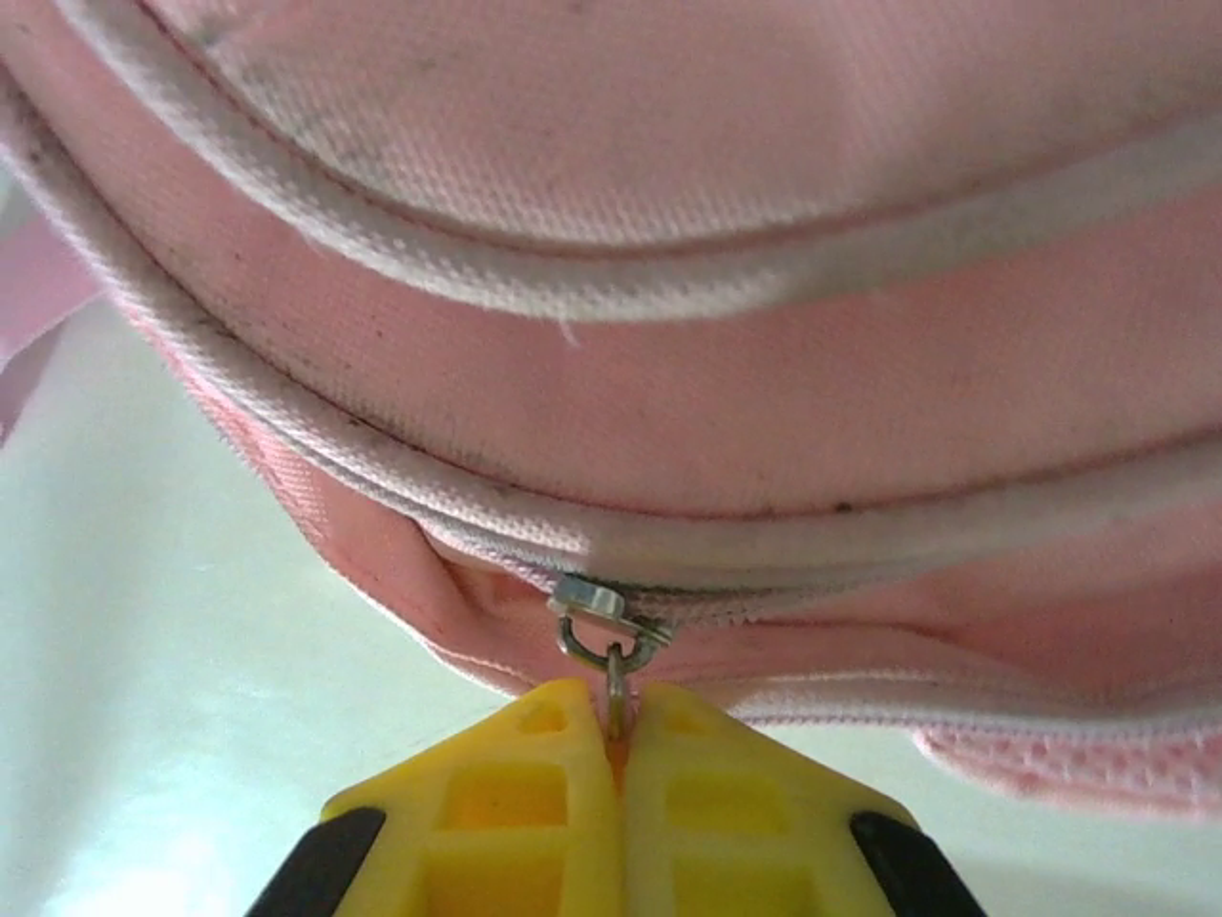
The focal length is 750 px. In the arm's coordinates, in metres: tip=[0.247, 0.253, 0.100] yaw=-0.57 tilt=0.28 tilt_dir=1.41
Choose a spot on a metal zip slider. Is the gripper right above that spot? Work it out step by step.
Metal zip slider: pixel (583, 600)
Spot straight below the gripper: (628, 675)
Gap right in the image ≈ -0.007 m
Gap up in the image ≈ 0.012 m
Image right, in the arm's axes = (cos(yaw), sin(yaw)) = (cos(-0.57), sin(-0.57)) = (0.842, -0.540)
Image up, in the arm's axes = (-sin(yaw), cos(yaw)) = (0.540, 0.842)
Move = gap right × image right + gap up × image up = -0.007 × (0.842, -0.540) + 0.012 × (0.540, 0.842) = (0.001, 0.014) m
Goal = tip + move = (0.247, 0.253) + (0.001, 0.014) = (0.248, 0.267) m
Distance to move = √(0.001² + 0.014²) = 0.014 m
Lined up (within 0.02 m)? 0.014 < 0.02, so yes
